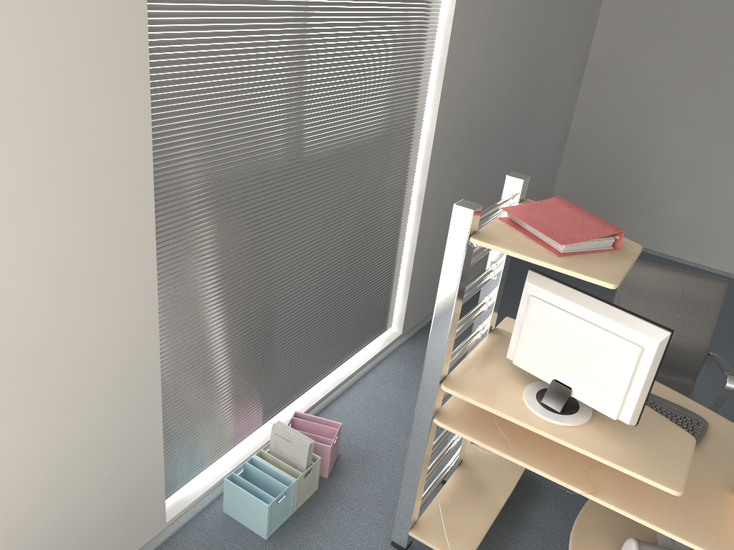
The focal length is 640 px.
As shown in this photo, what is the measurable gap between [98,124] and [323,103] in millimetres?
1171

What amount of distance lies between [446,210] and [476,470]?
1768 mm

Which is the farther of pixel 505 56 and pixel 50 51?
pixel 505 56

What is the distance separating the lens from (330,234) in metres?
3.14

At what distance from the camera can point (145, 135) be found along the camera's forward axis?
6.23ft

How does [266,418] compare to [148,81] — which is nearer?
[148,81]

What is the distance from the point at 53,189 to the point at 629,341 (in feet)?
5.81

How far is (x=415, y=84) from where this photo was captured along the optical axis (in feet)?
11.1

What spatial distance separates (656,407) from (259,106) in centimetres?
197

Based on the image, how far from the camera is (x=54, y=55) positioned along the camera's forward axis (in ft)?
5.18

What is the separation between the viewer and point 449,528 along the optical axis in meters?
2.68

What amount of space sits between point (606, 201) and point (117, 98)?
5.43 meters

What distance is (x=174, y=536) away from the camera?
2.65 metres

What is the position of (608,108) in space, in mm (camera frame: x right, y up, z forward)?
(2274, 1566, 5975)

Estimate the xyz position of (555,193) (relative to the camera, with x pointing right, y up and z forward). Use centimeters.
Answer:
(193, 84, 651)

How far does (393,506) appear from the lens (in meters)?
2.93

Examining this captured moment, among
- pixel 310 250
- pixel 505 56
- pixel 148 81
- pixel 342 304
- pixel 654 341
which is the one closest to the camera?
pixel 148 81

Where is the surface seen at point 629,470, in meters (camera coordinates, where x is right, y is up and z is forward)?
(0.83, -0.62, 2.01)

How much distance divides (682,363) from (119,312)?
8.67ft

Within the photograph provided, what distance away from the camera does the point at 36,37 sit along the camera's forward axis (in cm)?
153

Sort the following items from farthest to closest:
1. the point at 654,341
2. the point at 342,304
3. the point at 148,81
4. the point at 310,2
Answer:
the point at 342,304 > the point at 310,2 > the point at 654,341 > the point at 148,81

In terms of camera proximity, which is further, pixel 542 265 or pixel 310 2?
pixel 310 2

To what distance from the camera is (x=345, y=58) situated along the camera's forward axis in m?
2.76
